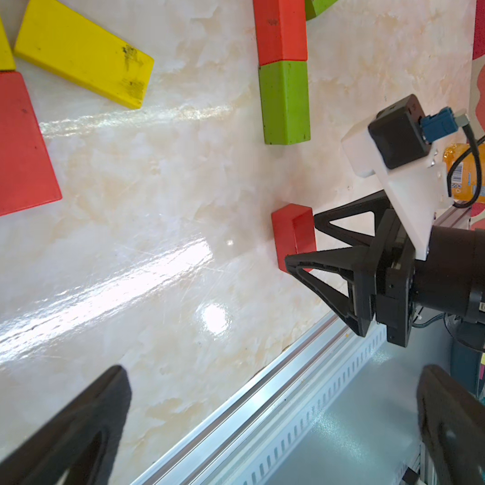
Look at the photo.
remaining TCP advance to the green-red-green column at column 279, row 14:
20.1 cm
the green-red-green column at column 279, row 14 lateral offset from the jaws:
right by 0.3 cm
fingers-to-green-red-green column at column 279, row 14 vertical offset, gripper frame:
up by 10.5 cm
